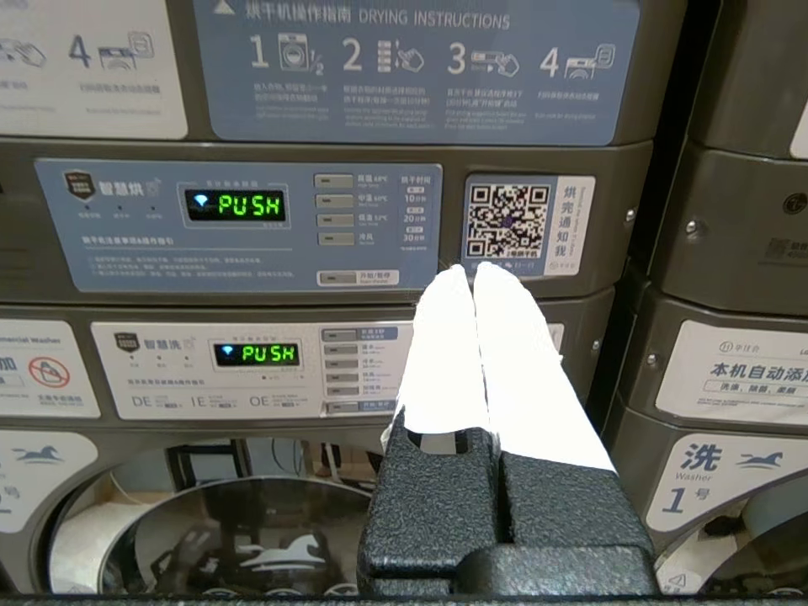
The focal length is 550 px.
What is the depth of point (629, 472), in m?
0.59
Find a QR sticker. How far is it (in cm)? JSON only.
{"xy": [508, 207], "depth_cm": 42.3}
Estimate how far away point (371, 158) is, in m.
0.39
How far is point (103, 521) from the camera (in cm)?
57.9
